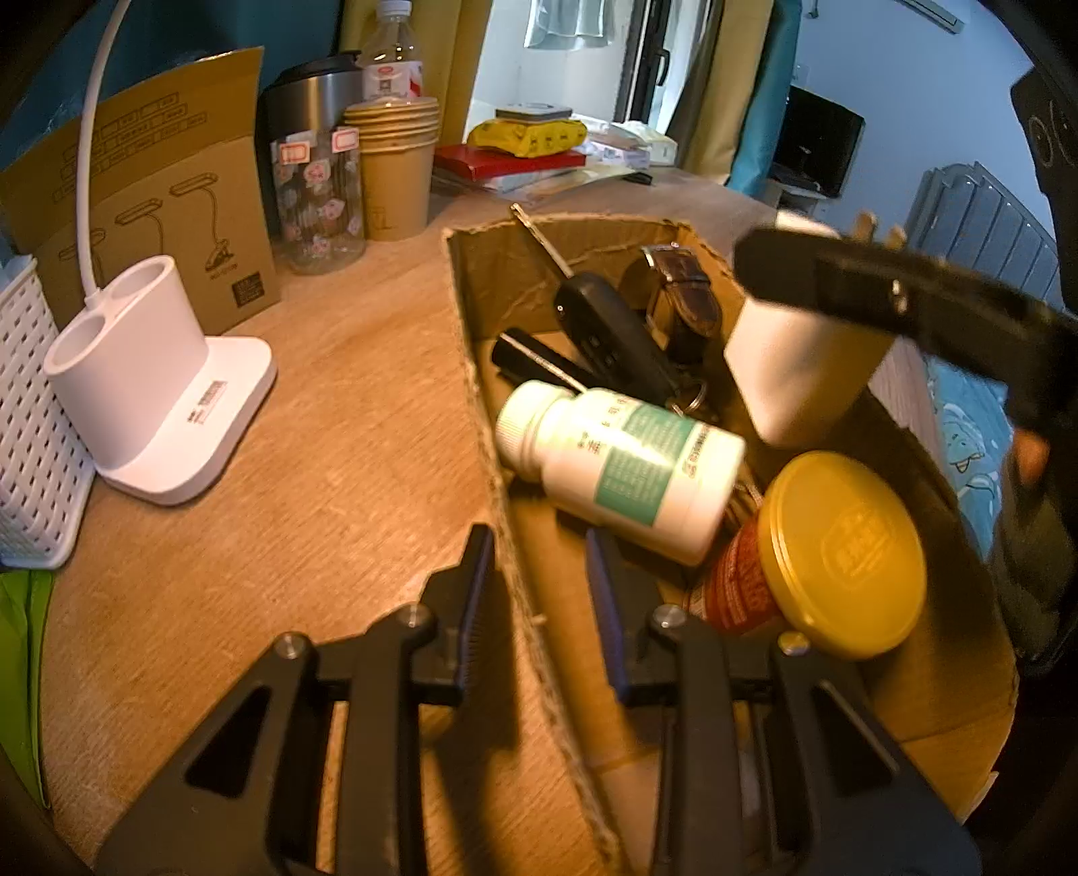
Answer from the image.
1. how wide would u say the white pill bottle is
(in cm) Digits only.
4.1
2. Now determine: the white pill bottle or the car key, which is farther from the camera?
car key
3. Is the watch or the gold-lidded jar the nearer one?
gold-lidded jar
